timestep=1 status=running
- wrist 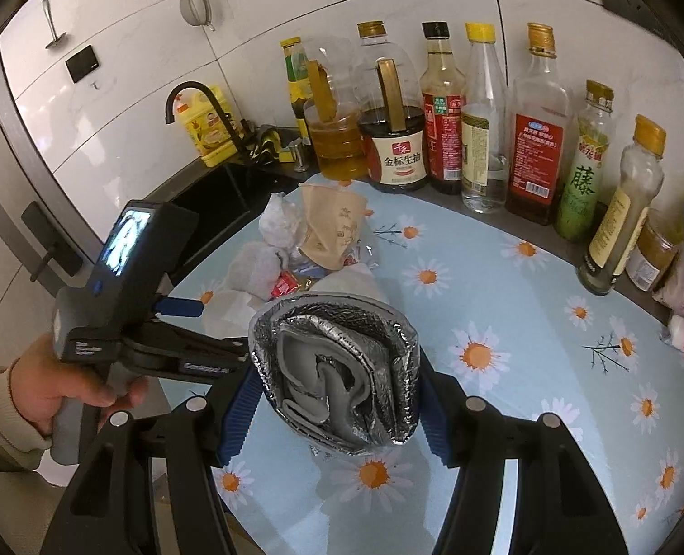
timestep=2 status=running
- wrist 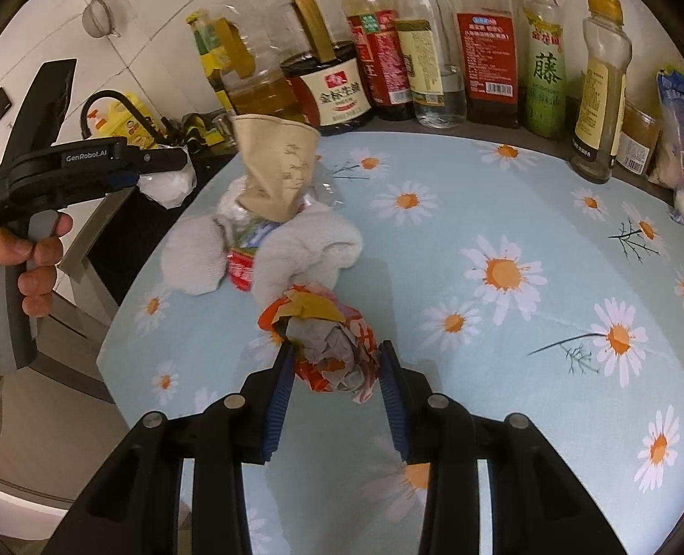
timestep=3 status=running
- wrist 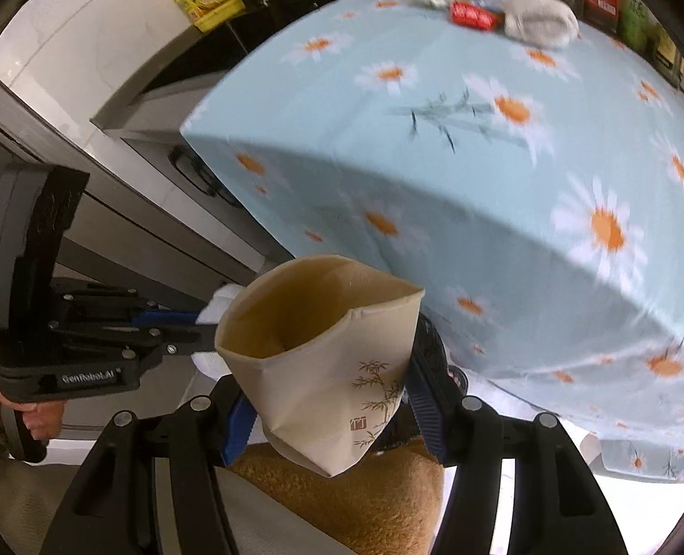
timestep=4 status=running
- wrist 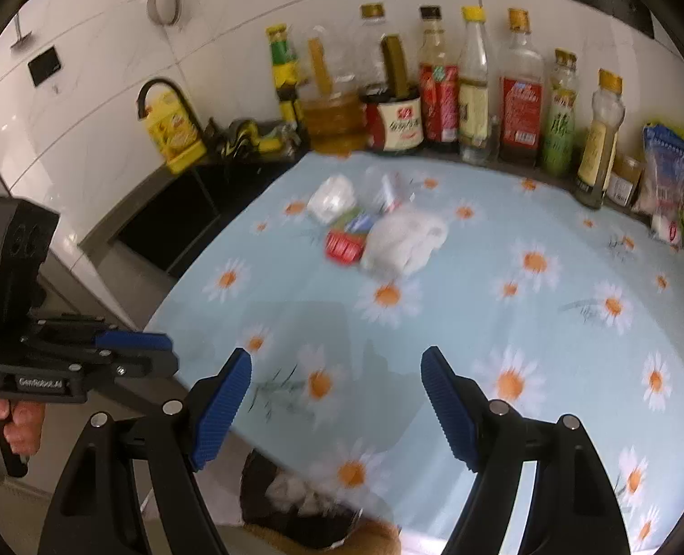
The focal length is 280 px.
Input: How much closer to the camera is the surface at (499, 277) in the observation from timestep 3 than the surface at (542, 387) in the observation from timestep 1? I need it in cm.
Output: 5.3 centimeters.
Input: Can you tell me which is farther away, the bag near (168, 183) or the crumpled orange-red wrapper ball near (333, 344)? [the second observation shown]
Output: The bag.
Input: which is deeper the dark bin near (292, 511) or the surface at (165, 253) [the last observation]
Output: The surface at (165, 253).
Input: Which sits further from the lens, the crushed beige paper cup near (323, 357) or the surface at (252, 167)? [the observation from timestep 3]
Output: The surface at (252, 167).
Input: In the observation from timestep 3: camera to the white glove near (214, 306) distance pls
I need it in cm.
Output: 17.2 centimeters.
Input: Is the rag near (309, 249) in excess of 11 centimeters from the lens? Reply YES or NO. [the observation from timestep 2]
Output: YES.
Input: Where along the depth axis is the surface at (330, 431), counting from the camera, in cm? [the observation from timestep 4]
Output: 18.2 centimeters.
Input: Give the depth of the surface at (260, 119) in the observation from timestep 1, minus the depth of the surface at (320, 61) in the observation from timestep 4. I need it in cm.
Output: 37.9 centimeters.
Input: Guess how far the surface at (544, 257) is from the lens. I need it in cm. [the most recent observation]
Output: 23.6 centimeters.
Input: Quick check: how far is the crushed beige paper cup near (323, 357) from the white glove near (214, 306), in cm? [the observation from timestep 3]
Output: 12.4 centimeters.
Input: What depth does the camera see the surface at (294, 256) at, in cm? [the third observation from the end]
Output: 16.8 centimeters.
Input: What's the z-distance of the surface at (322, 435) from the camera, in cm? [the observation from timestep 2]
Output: 14.9 centimeters.
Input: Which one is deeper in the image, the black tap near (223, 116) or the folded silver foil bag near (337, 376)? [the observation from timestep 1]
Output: The black tap.
